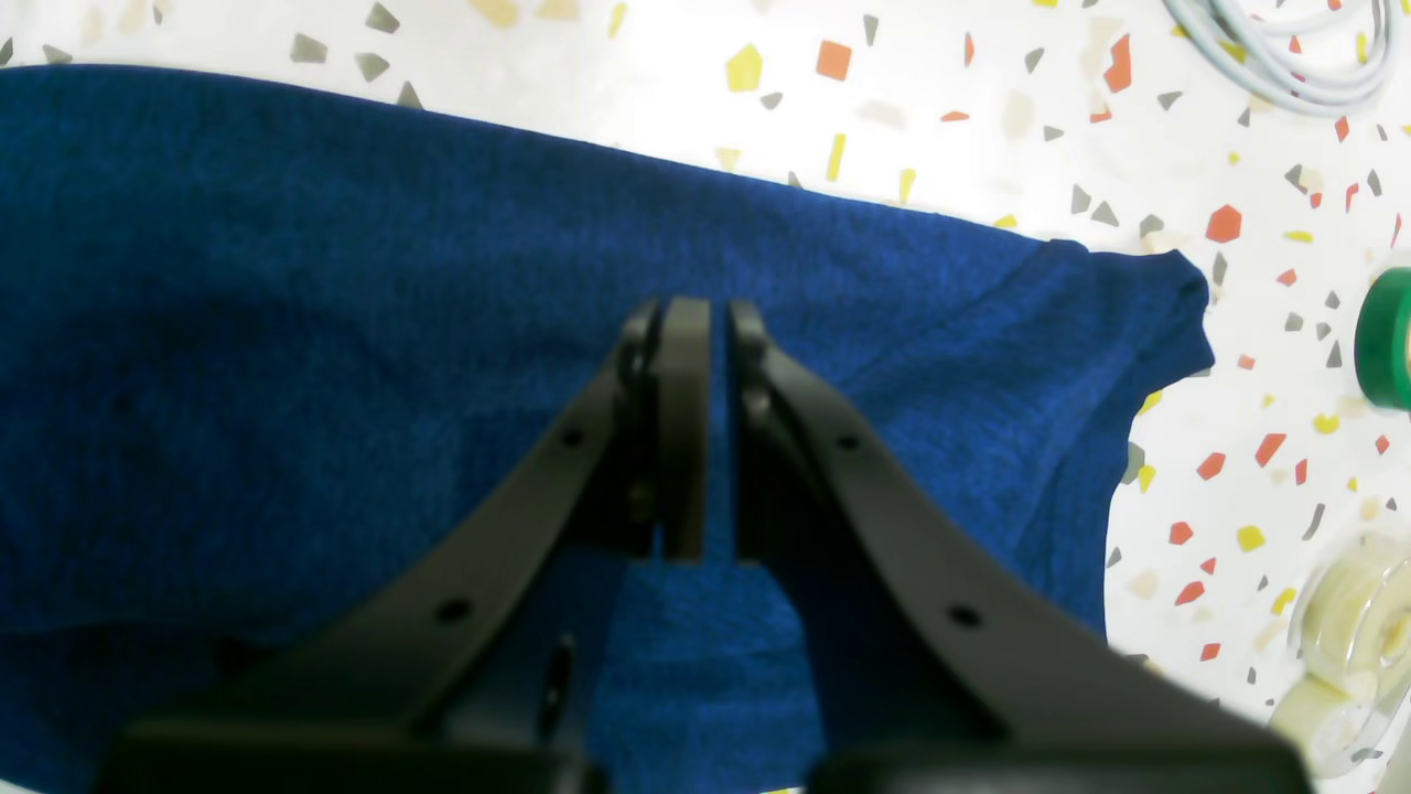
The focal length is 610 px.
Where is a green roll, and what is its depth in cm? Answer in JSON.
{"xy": [1389, 335], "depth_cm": 20.7}
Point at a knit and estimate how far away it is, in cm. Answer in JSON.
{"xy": [277, 364], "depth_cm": 13.0}
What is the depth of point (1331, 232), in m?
0.20
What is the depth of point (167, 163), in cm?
13.2
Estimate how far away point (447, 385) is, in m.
0.14
